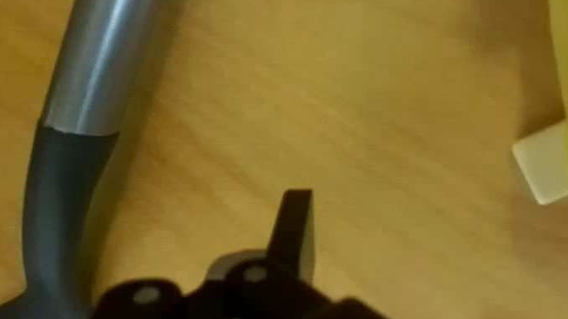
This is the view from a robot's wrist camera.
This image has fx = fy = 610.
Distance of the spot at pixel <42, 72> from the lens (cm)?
It's roughly 21.4 cm from the lens.
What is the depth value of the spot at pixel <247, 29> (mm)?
Around 186 mm.
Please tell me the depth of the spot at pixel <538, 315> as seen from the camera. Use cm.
The depth is 16.6 cm.
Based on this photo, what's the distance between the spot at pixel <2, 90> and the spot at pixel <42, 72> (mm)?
Roughly 17 mm in a straight line.
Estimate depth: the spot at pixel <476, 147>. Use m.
0.166 m or so.
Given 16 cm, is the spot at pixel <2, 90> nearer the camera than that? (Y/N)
N
